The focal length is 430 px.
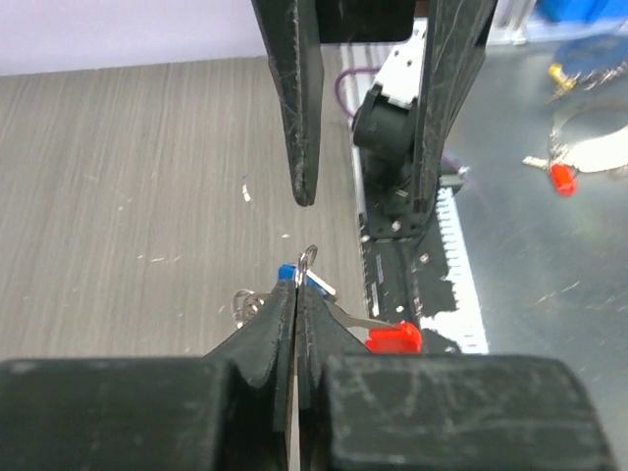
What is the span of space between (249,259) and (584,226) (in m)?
0.43

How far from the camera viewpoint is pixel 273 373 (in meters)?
0.07

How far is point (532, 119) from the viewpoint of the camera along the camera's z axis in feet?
2.07

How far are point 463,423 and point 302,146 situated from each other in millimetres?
117

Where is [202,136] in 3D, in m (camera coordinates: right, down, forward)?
(-0.171, -0.151, 0.644)

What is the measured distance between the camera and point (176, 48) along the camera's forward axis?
72.5 centimetres

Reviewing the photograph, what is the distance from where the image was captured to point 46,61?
2.402ft

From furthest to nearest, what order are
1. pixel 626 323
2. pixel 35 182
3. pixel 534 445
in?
pixel 35 182
pixel 626 323
pixel 534 445

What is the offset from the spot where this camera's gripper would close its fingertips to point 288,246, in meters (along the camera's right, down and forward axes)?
(-0.026, -0.004, 0.400)

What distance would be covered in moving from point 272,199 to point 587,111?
18.83 inches

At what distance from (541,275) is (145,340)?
0.48 metres

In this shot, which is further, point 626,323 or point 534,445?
point 626,323

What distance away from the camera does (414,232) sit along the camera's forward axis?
54.3cm

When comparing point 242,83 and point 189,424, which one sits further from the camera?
point 242,83

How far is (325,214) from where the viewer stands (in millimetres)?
570

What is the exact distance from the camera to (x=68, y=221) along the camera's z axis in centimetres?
58.2

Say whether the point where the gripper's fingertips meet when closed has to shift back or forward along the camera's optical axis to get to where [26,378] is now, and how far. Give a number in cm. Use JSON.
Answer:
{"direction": "back", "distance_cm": 11.6}

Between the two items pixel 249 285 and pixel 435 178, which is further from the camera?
pixel 249 285

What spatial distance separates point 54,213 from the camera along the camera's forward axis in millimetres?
589

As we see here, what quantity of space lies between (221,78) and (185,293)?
0.38m

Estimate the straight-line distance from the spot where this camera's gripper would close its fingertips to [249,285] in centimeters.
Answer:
38.7

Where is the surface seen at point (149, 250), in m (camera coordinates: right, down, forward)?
(-0.219, 0.020, 0.555)

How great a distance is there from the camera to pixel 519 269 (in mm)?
521

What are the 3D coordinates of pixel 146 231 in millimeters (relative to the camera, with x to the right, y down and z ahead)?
(-228, -6, 569)

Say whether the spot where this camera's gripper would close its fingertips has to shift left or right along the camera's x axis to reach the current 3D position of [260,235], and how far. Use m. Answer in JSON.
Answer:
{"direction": "left", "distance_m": 0.064}

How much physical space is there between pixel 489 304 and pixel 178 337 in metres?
0.37

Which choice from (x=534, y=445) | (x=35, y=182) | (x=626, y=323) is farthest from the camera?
(x=35, y=182)
